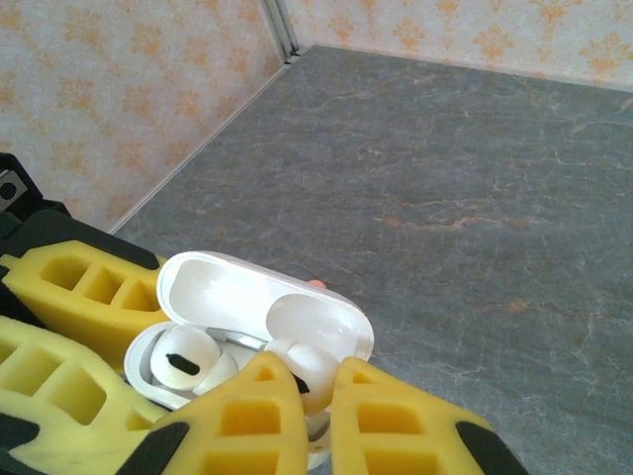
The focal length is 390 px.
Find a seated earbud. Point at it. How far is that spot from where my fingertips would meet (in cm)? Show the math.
Where the fingertips would meet: pixel (322, 379), depth ~ 9.3 cm
Seated earbud: pixel (183, 359), depth ~ 9.3 cm
Forward = object depth - fingertip depth = 9.3 - 9.3 = 0.0 cm
Right of the fingertips ~ -3.4 cm
Down from the fingertips ~ -0.5 cm
Distance = sqrt(forward**2 + right**2 + down**2) = sqrt(0.0**2 + (-3.4)**2 + (-0.5)**2) = 3.4 cm
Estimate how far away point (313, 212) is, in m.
0.517
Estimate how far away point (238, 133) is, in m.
0.671
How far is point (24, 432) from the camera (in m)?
0.084
